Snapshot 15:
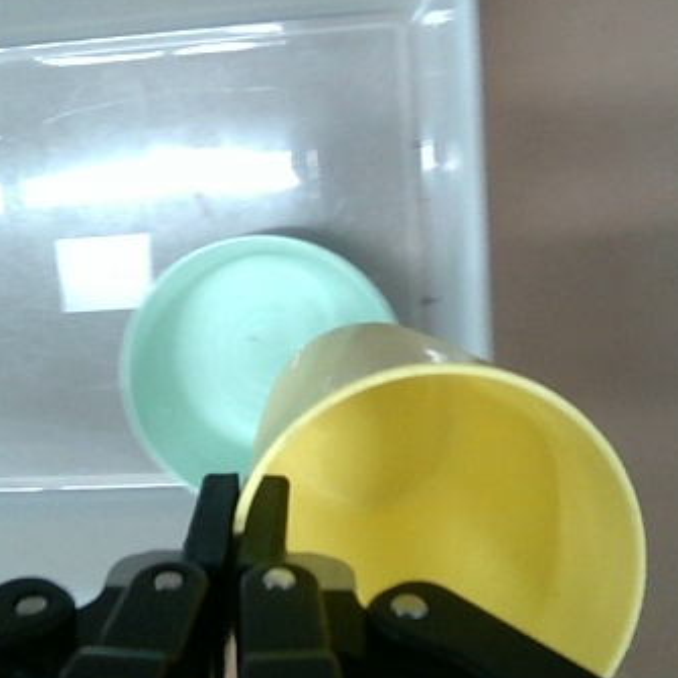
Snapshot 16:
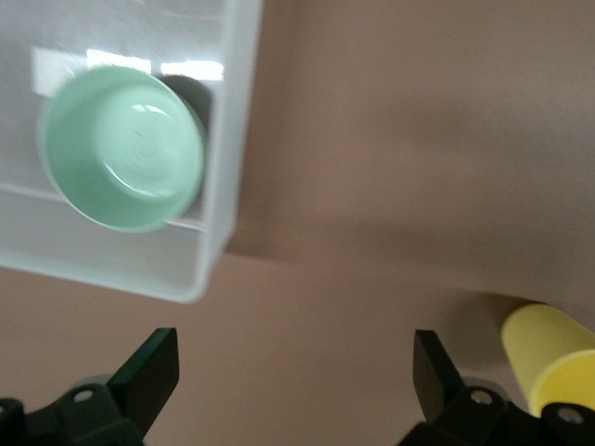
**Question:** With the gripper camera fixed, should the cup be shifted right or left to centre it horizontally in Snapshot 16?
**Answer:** left

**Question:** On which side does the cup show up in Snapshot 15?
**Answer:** right

